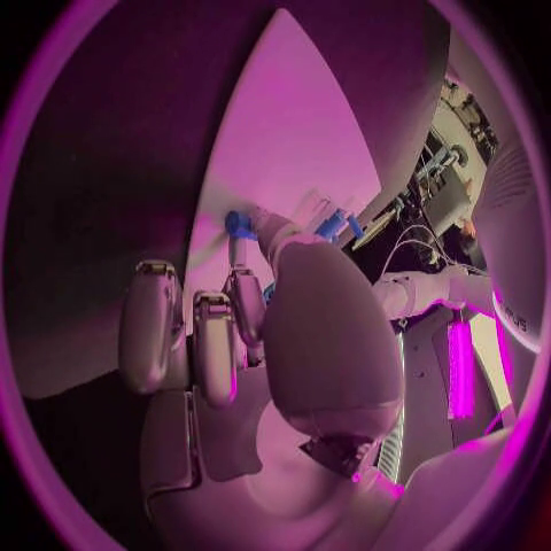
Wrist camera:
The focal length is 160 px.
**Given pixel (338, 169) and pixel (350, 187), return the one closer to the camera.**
pixel (338, 169)

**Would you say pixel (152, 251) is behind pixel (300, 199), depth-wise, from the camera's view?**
nope

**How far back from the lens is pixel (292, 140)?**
8.4 centimeters

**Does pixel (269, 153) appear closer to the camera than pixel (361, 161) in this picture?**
yep

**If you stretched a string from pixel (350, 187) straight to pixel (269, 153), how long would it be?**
15.5 centimeters

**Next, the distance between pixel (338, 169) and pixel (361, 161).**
4.3 centimeters

